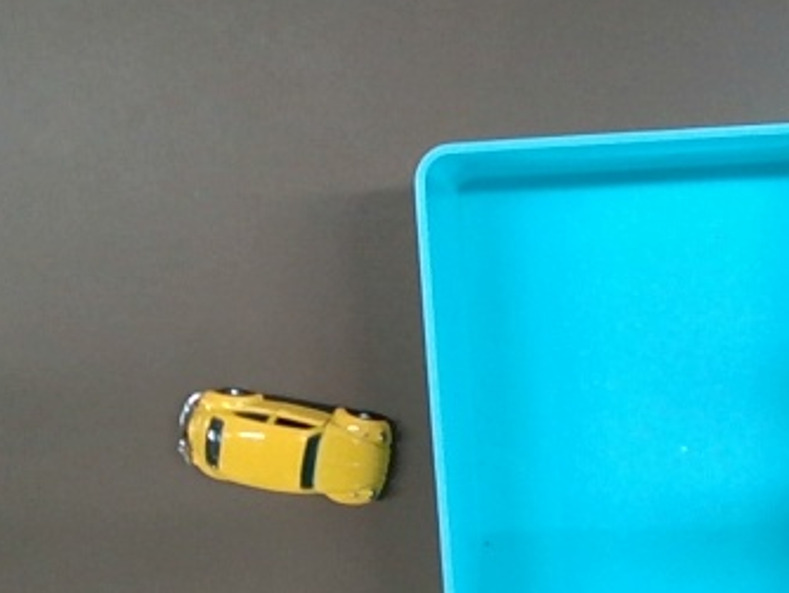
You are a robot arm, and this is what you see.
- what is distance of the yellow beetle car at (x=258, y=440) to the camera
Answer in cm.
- 45.7cm
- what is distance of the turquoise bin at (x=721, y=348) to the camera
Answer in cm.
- 47.5cm
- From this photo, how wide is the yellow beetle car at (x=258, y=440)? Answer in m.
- 0.047m
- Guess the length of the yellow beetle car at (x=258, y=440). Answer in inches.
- 4.3in
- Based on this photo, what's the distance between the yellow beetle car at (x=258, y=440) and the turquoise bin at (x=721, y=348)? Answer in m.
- 0.241m
